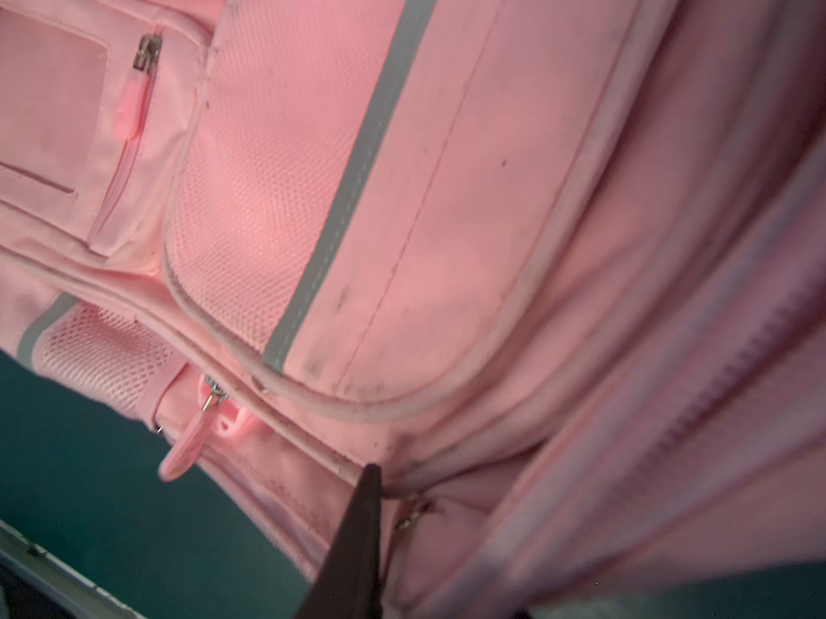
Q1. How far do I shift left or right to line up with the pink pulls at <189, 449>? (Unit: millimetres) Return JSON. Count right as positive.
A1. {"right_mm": -85}

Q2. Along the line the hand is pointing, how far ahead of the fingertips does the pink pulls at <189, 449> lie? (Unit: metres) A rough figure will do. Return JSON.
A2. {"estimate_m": 0.04}

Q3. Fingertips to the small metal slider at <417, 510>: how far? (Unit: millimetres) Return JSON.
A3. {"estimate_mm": 7}

